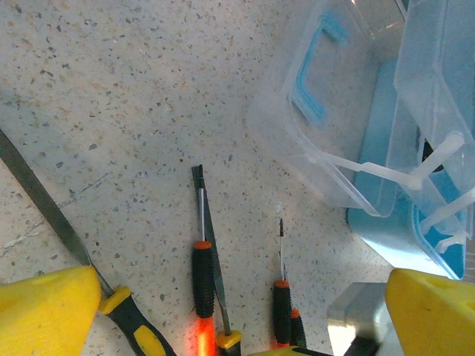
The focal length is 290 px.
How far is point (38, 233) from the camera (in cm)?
13.7
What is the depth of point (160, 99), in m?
0.18
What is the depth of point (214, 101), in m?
0.21
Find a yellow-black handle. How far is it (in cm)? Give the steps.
Location: (228, 344)
Opposite edges: (216, 343), (240, 343)
Span in pixels = 240 - 216 = 24 px
Real span ≈ 1.6 cm
Distance from the camera = focal length × real span / span in pixels = 290 × 1.6 / 24 = 19.3 cm
